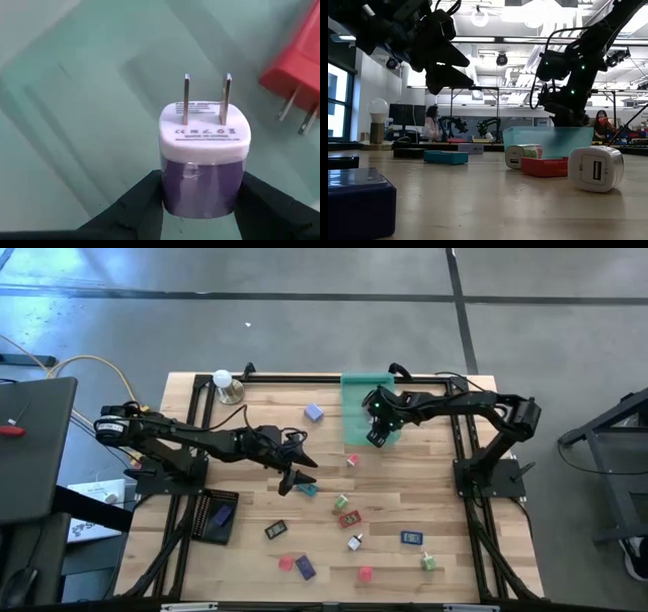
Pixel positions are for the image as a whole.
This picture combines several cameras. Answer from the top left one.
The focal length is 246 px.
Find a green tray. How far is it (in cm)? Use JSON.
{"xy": [45, 106], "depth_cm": 13.3}
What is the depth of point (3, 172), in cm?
13.2
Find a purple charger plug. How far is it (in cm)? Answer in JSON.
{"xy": [201, 164], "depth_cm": 7.4}
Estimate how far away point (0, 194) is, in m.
0.132
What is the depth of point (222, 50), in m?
0.135
